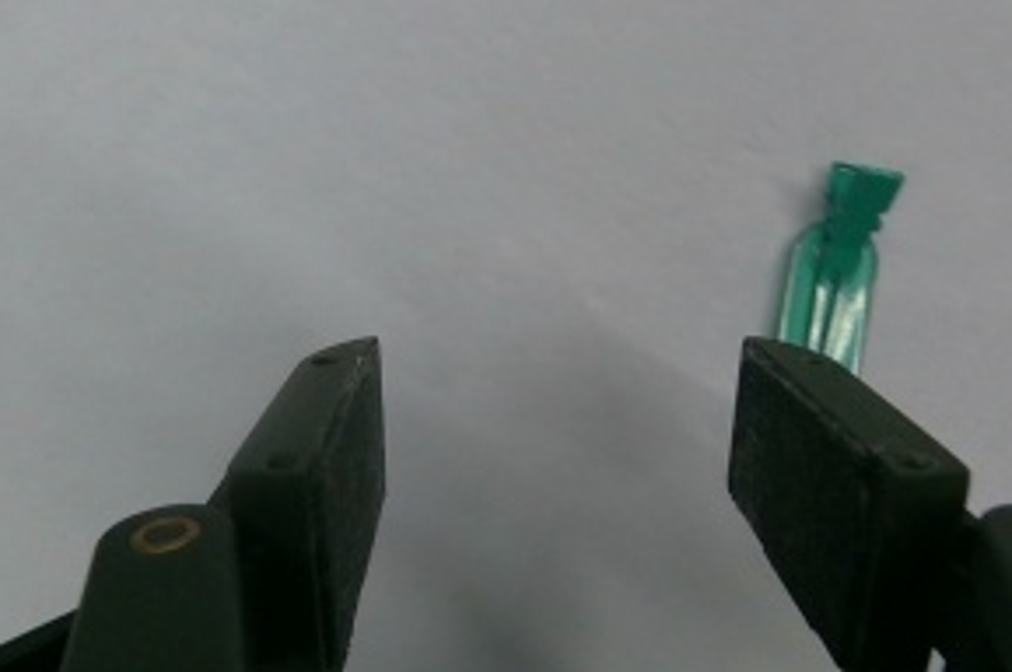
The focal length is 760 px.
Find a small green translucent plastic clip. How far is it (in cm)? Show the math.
Pixel: (835, 271)
Edges: (789, 253), (875, 272)
Span in pixels = √((875 - 789)² + (272 - 253)²) = 88 px
Real span ≈ 1.5 cm
Depth = focal length · real span / span in pixels = 760 · 1.5 / 88 = 13.0 cm
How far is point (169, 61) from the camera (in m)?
0.131
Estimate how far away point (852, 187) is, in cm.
12.9
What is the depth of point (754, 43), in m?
0.132
